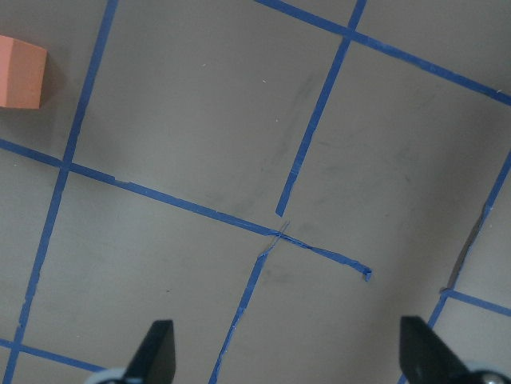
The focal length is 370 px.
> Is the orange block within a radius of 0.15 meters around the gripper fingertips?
no
